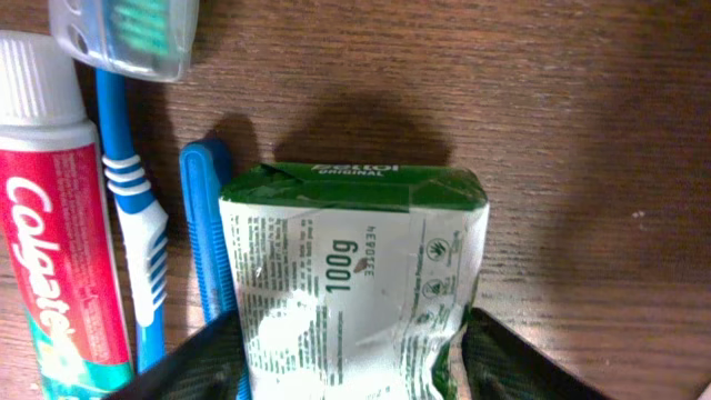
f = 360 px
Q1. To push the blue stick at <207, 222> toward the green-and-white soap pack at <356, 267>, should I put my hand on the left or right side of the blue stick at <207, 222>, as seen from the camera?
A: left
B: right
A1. A

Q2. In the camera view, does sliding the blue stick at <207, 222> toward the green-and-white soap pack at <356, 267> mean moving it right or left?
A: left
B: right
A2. B

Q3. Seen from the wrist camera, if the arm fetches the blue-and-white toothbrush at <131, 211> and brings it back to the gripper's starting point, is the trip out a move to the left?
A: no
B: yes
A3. B

